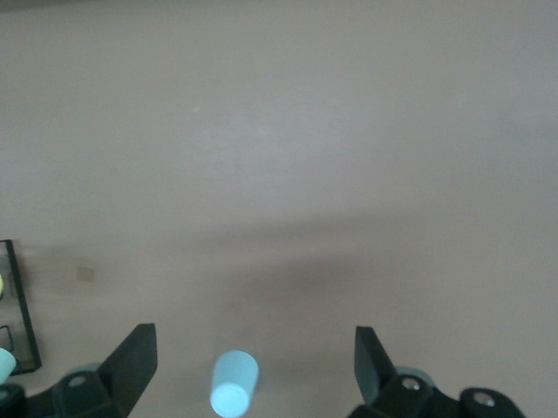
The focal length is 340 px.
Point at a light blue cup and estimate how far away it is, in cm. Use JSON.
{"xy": [237, 370], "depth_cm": 52.9}
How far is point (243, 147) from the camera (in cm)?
54.2
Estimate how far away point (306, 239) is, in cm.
55.9
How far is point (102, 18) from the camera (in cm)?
51.8
